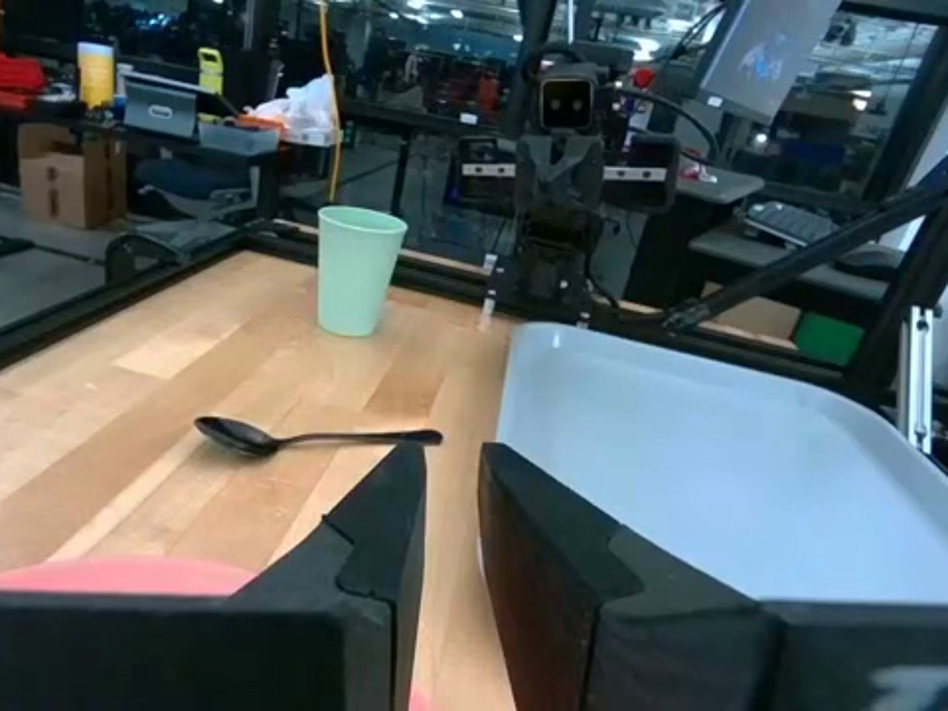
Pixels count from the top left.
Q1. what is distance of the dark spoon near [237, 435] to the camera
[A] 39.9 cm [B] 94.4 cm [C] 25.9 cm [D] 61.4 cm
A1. [A] 39.9 cm

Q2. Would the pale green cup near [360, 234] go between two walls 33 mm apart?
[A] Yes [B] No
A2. [B] No

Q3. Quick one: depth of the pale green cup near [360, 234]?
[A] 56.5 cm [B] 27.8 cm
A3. [A] 56.5 cm

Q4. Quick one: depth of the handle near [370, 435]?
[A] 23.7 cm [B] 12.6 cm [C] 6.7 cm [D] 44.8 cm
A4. [D] 44.8 cm

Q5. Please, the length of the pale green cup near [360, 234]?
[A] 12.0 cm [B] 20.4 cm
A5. [A] 12.0 cm

